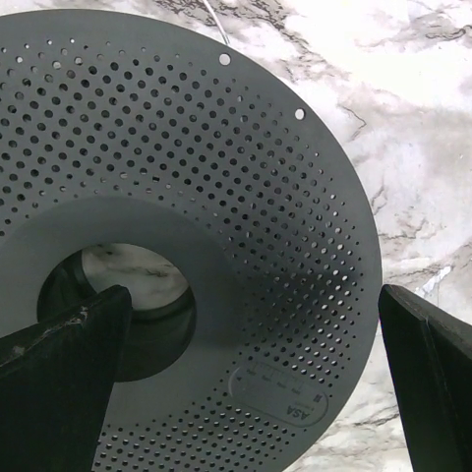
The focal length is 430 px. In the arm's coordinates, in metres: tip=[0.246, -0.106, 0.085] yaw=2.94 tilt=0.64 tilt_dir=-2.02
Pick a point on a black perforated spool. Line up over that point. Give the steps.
Black perforated spool: pixel (151, 147)
Where the gripper would land: (253, 285)
Error right in the picture ≈ -0.033 m
Error up in the picture ≈ 0.050 m
Picture right, in the arm's axes = (cos(yaw), sin(yaw)) = (cos(2.94), sin(2.94)) = (-0.980, 0.200)
Picture up, in the arm's axes = (-sin(yaw), cos(yaw)) = (-0.200, -0.980)
Move = error right × picture right + error up × picture up = -0.033 × (-0.980, 0.200) + 0.050 × (-0.200, -0.980) = (0.022, -0.056) m
Goal = tip + move = (0.246, -0.106) + (0.022, -0.056) = (0.268, -0.162) m
Length of the move = √(0.022² + (-0.056)²) = 0.060 m
Lined up to begin with (within 0.02 m)? 0.060 ≥ 0.02, so no
